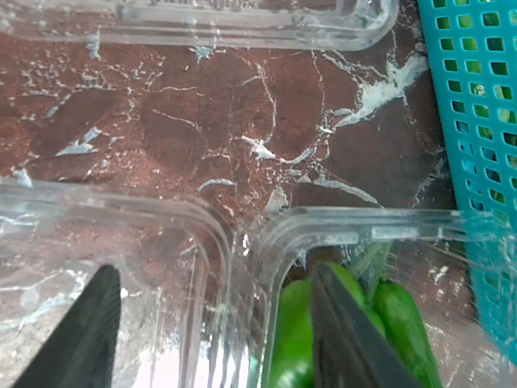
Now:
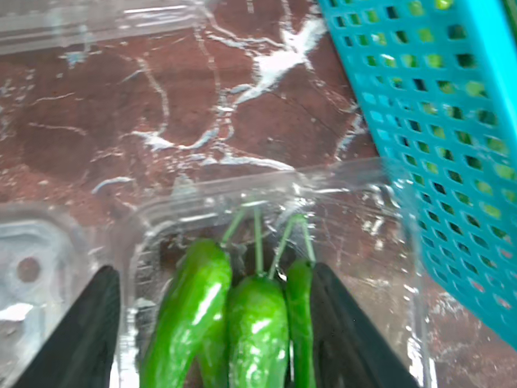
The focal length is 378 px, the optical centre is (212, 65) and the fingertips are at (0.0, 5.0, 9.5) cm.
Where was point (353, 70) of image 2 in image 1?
[451, 115]
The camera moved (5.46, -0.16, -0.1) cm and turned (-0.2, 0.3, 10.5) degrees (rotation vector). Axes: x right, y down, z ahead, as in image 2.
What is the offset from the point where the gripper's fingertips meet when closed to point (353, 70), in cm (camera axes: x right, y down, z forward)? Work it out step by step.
Match in image 1: (451, 115)
Lens distortion: small
Corrected for the turn = (451, 115) rotated by (0.2, -0.3, -10.5) degrees = (453, 69)
Disparity in x = 453 − 353 = 100 px
Pixels from centre = 453 − 212 = 241 px
Depth = (focal length × move right − pixels from centre × move ahead) / disparity = (378 × 5.46 − 241 × (-0.1)) / 100 = (2063.88 − (-24.1)) / 100 = 2087.98 / 100 = 20.9 cm
Right of the camera = (x − centre x) × depth / focal length = (353 − 212) × 20.9 / 378 = 7.8 cm
Down from the camera = (y − centre y) × depth / focal length = (70 − 65) × 20.9 / 378 = 0.3 cm
Offset = (right, down, depth) − fingertips = (7.8, 0.3, 20.9) − (0.0, 5.0, 9.5) = (7.8, -4.7, 11.4) cm
Would closing now pinch that exact spot? no
